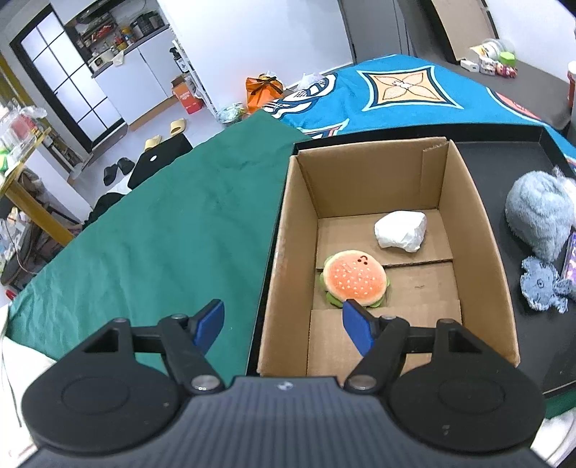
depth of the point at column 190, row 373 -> 0.062 meters.
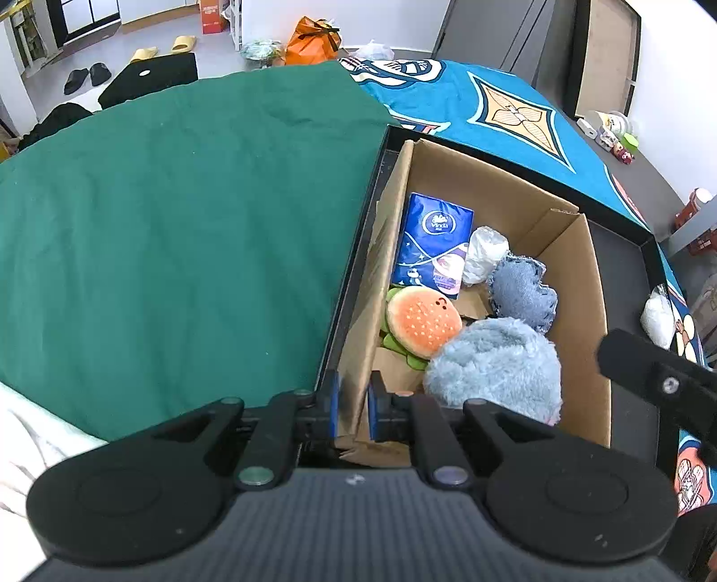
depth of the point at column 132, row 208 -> 0.255 meters.
